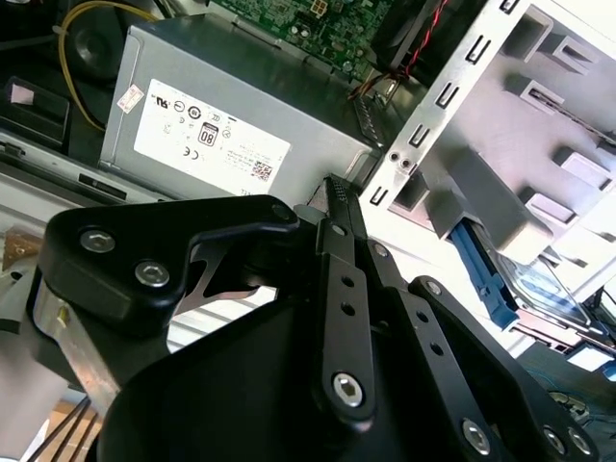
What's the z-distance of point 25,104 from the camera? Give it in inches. 8.0 inches
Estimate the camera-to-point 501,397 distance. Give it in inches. 3.4 inches
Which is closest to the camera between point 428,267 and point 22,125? point 22,125
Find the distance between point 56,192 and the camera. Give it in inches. 8.3 inches
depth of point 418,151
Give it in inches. 7.5 inches
